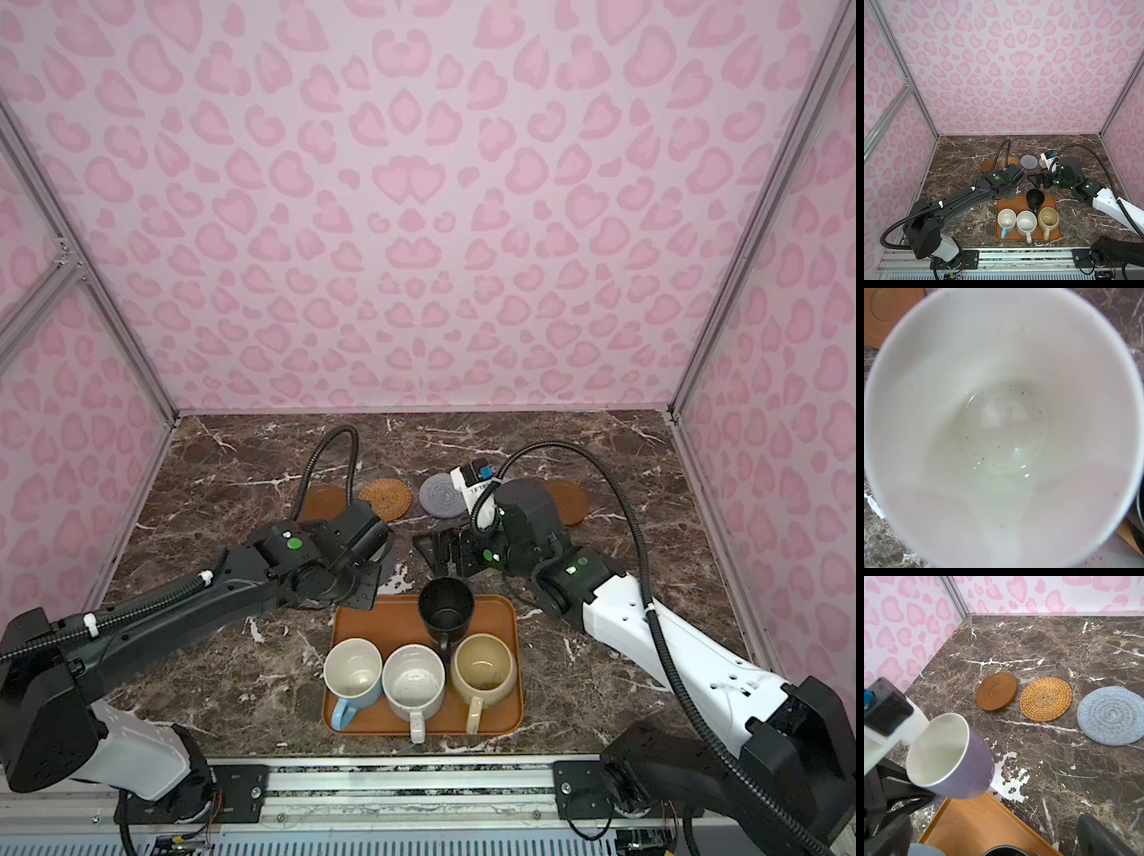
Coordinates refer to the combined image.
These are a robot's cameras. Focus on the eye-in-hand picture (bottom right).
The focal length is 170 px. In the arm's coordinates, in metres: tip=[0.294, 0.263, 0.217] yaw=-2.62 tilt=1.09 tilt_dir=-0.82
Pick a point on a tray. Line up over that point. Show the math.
Tray: pixel (982, 826)
Where the gripper would land: (1048, 835)
Gap right in the image ≈ -0.108 m
Gap up in the image ≈ 0.015 m
Image right, in the arm's axes = (cos(yaw), sin(yaw)) = (cos(-2.62), sin(-2.62)) = (-0.867, -0.498)
Image up, in the arm's axes = (-sin(yaw), cos(yaw)) = (0.498, -0.867)
Move = gap right × image right + gap up × image up = -0.108 × (-0.867, -0.498) + 0.015 × (0.498, -0.867) = (0.101, 0.041) m
Goal = tip + move = (0.294, 0.263) + (0.101, 0.041) = (0.395, 0.304) m
Distance to move = √(0.101² + 0.041²) = 0.109 m
Lined up before moving (within 0.02 m)? 0.109 ≥ 0.02, so no
